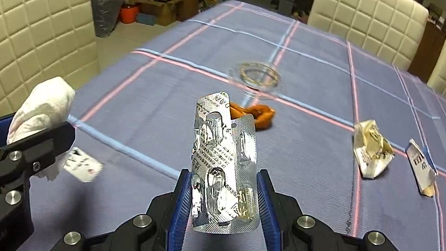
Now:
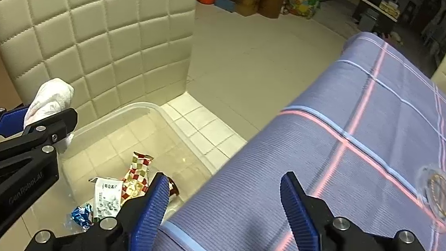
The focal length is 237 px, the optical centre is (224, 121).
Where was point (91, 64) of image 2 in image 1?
[28, 73]
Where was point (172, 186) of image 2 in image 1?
hidden
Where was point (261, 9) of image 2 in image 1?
[179, 16]
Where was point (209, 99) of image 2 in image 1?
hidden
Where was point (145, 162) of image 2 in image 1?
hidden
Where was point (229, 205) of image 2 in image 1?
[79, 93]
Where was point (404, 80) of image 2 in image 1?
[248, 21]
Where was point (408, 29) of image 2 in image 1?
hidden
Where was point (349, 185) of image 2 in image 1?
[154, 75]
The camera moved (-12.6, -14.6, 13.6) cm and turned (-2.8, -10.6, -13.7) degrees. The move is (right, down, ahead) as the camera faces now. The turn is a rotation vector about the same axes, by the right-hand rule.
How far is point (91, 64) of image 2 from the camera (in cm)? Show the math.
Match in image 1: (28, 73)
Lens distortion: too large to triangulate
Depth ≈ 37.2 cm
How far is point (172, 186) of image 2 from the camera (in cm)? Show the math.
Match in image 1: hidden, so can't triangulate
Depth ≈ 42.2 cm
